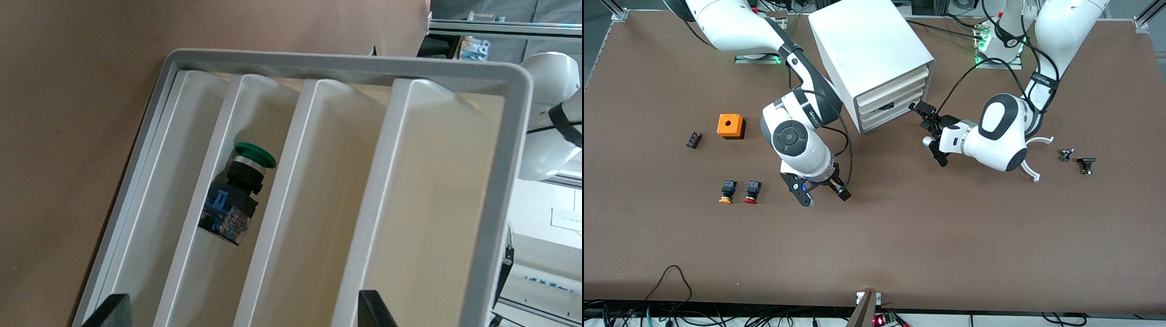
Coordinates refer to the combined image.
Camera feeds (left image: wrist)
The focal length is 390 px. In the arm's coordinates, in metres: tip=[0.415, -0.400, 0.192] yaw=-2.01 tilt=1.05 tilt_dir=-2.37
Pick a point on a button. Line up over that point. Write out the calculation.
Button: pixel (236, 192)
Where the gripper would land: (8, 191)
Error right in the picture ≈ 0.112 m
Error up in the picture ≈ -0.025 m
Picture right, in the arm's axes = (cos(yaw), sin(yaw)) = (cos(-2.01), sin(-2.01)) = (-0.425, -0.905)
Picture up, in the arm's axes = (-sin(yaw), cos(yaw)) = (0.905, -0.425)
Move = error right · picture right + error up · picture up = 0.112 · (-0.425, -0.905) + (-0.025) · (0.905, -0.425) = (-0.070, -0.091) m
Target = tip + move = (0.415, -0.400) + (-0.070, -0.091) = (0.345, -0.491) m
Length of the move = √((-0.070)² + (-0.091)²) = 0.115 m
Already lined up (within 0.02 m)? 0.115 ≥ 0.02, so no
